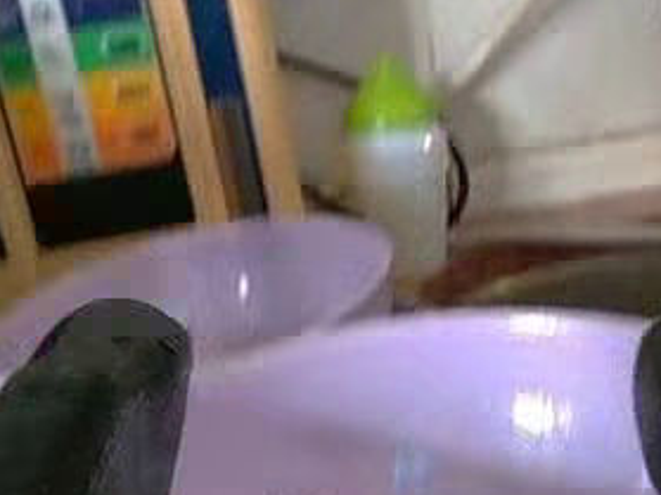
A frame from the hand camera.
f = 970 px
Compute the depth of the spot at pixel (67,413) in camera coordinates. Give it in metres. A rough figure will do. ~0.08 m
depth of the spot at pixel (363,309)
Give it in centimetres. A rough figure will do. ~30 cm
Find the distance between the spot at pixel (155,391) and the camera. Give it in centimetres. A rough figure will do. ~9 cm
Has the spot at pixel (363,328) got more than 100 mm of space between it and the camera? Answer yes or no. yes
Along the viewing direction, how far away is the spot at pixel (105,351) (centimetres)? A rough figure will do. ~9 cm
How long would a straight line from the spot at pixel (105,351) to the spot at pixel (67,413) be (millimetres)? ~12 mm
